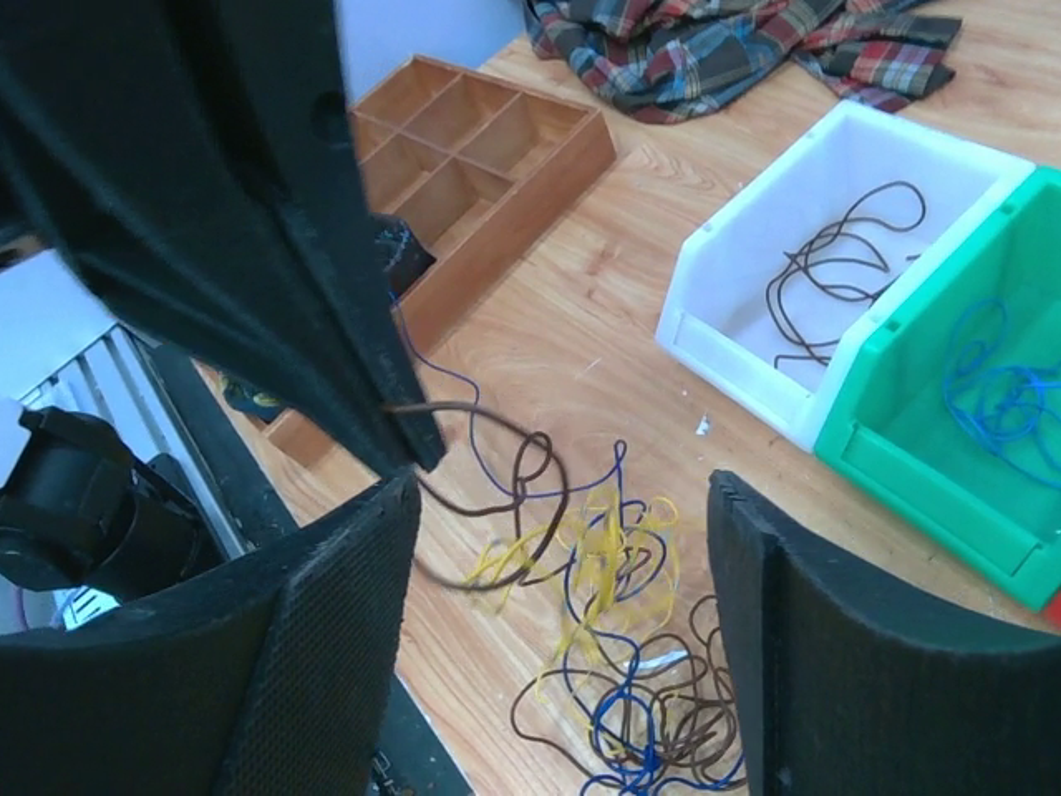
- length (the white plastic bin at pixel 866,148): 19 centimetres
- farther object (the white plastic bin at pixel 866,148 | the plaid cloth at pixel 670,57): the plaid cloth
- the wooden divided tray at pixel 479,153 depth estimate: 59 centimetres
